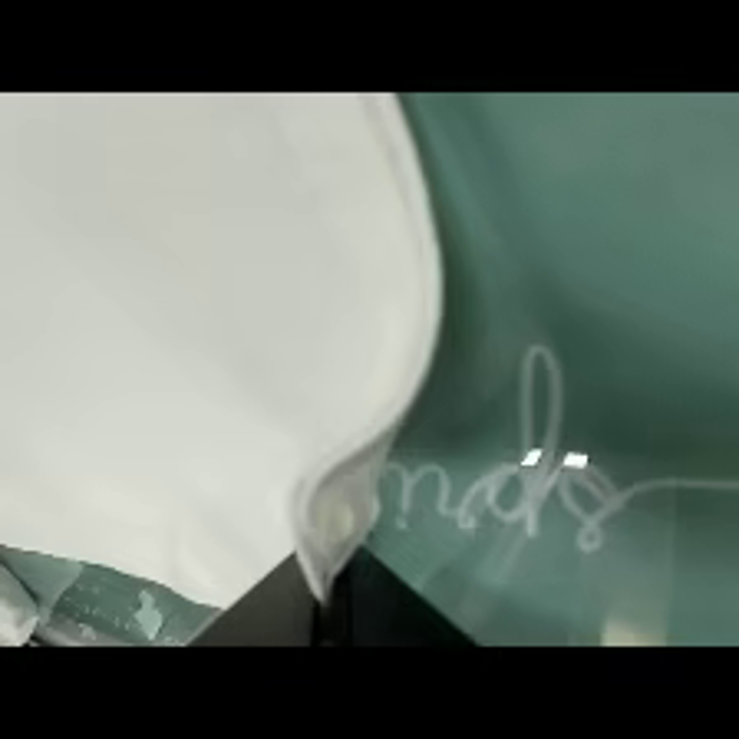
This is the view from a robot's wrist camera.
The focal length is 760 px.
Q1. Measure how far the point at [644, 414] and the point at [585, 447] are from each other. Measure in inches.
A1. ~0.6 in

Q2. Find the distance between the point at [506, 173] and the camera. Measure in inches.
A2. About 4.7 in from the camera.

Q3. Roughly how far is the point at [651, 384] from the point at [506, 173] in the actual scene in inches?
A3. approx 1.7 in

